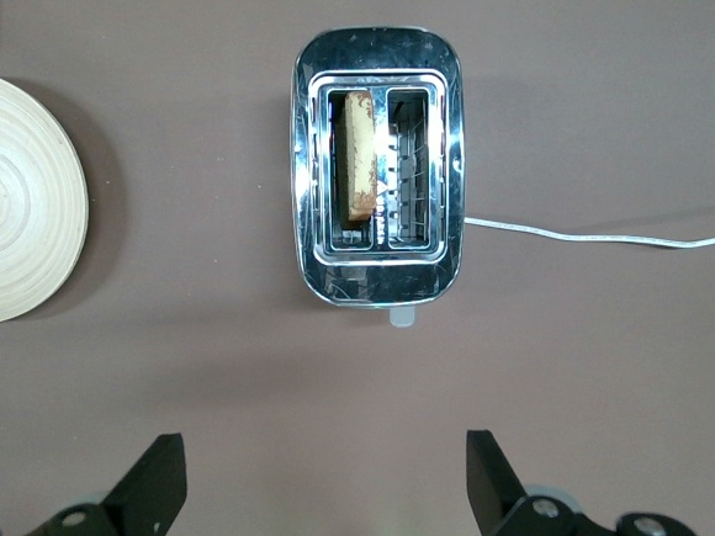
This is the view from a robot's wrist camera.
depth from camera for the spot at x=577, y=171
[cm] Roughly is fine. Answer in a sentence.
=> The spot at x=577, y=171 appears at a camera distance of 60 centimetres.
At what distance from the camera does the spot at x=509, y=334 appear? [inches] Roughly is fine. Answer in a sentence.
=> The spot at x=509, y=334 sits 25 inches from the camera.
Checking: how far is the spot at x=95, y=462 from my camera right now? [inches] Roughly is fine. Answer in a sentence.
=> The range from the camera to the spot at x=95, y=462 is 25 inches.
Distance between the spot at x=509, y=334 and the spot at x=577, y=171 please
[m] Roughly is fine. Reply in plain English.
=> Straight-line distance, the spot at x=509, y=334 to the spot at x=577, y=171: 0.22 metres.
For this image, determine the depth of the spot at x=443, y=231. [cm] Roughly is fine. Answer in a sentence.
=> Relative to the camera, the spot at x=443, y=231 sits at a depth of 43 centimetres.
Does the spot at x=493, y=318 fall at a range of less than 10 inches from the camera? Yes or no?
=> No
